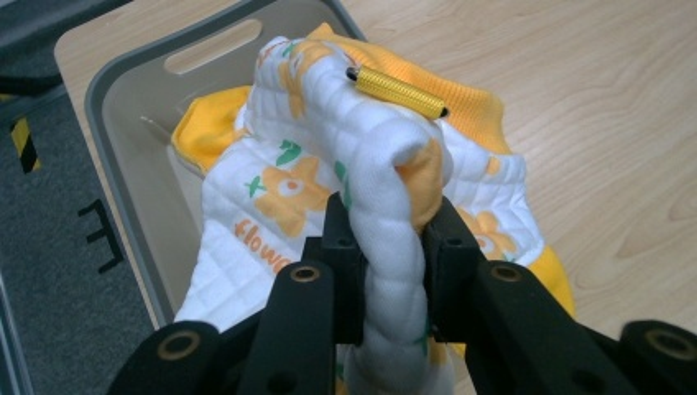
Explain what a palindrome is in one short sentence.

A palindrome is a word or phrase that reads the same forwards and backwards.

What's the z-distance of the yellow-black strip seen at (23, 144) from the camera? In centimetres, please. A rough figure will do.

105

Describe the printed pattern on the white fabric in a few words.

orange flowers with green leaves

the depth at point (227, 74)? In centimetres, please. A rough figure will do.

31

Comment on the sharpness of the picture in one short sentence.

The picture is a little soft and grainy, but the main objects are easy to make out.

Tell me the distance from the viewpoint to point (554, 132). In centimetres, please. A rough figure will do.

31

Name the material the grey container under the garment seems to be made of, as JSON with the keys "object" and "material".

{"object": "grey container", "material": "plastic"}

